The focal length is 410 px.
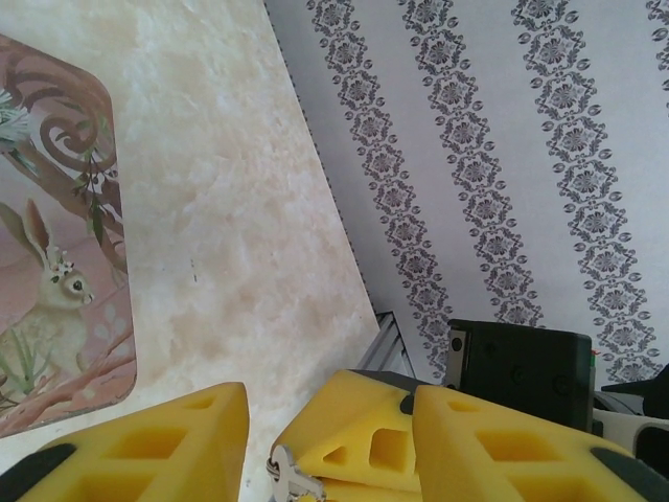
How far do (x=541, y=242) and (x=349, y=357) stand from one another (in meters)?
0.329

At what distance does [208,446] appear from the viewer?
0.215ft

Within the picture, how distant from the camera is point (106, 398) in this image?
0.191 metres

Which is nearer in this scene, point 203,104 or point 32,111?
point 32,111

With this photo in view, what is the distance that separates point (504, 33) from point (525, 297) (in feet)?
1.248

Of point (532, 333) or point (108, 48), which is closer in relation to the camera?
point (532, 333)

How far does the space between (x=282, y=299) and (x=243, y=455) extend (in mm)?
383

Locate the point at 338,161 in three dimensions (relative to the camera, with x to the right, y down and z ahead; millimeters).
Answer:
(18, -156, 693)

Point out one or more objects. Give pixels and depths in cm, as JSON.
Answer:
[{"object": "pink tin", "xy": [52, 261], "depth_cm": 18.5}]

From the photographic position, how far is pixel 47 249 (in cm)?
18.5

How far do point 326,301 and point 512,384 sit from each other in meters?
0.419

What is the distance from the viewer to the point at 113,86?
33.9 cm

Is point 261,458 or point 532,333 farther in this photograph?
point 261,458

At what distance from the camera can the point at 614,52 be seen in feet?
1.665

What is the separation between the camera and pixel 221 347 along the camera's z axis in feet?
1.228

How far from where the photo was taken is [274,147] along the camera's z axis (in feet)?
1.743

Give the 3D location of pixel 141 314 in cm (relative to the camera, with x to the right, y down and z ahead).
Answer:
(-14.2, 4.6, 31.3)

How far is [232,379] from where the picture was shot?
37.7 cm
